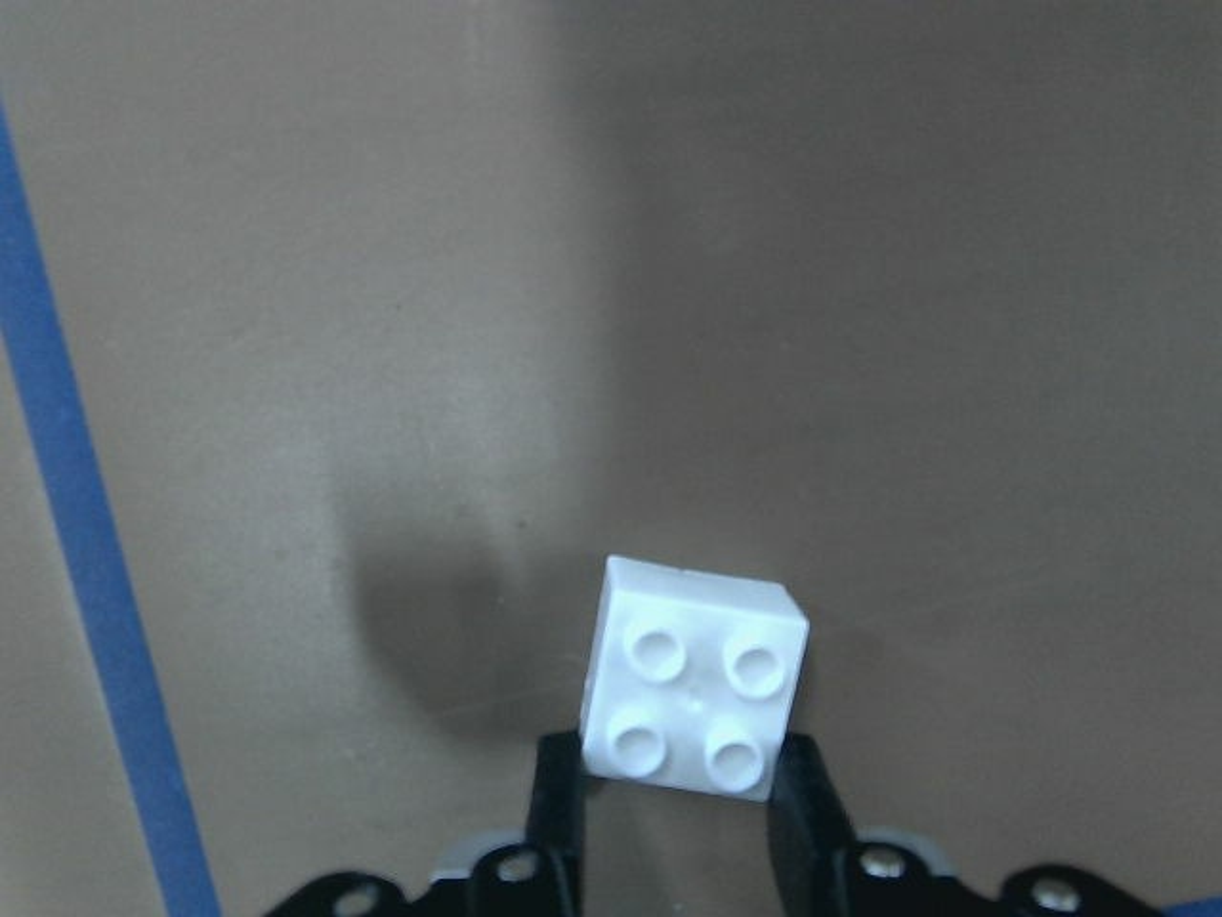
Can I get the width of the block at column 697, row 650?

It measures about 3.4 centimetres.

